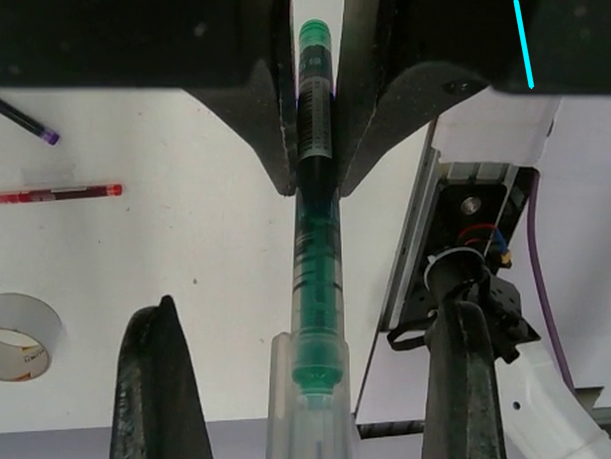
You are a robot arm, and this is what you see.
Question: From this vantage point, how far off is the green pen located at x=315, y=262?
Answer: The camera is 4.0 inches from the green pen located at x=315, y=262.

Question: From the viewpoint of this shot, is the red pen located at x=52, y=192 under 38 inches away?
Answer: yes

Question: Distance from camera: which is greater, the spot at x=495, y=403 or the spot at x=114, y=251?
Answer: The farther one is the spot at x=114, y=251.

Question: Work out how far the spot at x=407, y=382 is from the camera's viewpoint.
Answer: The camera is 27.1 inches from the spot at x=407, y=382.

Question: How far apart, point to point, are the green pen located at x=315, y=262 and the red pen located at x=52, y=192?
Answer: approx 16.0 inches

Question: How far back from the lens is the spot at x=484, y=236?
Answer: 21.1 inches from the camera.

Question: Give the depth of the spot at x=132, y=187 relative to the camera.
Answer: It's roughly 18.0 inches from the lens.

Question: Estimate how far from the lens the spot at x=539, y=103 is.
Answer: Close to 18.4 inches.

